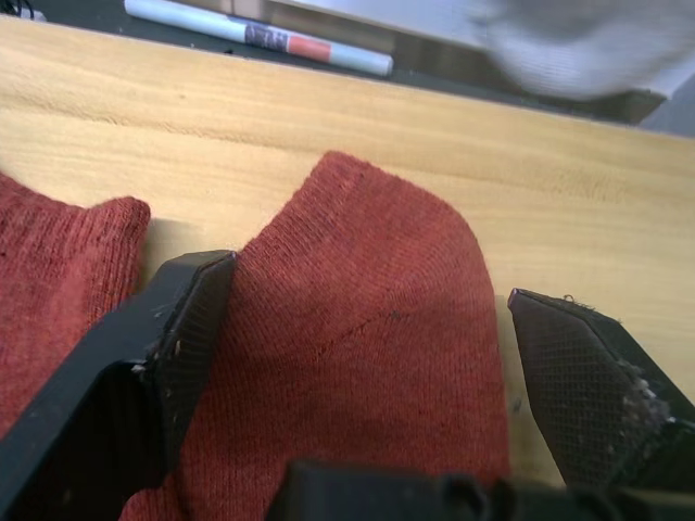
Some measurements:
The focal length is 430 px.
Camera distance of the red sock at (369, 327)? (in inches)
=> Approximately 4.0 in
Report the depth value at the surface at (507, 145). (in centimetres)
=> Approximately 14.4 cm
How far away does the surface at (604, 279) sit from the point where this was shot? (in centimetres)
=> Approximately 12.7 cm
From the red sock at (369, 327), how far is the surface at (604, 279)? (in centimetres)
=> Approximately 7.8 cm
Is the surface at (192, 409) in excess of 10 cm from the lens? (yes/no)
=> No
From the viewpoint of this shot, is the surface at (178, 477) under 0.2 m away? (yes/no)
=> Yes
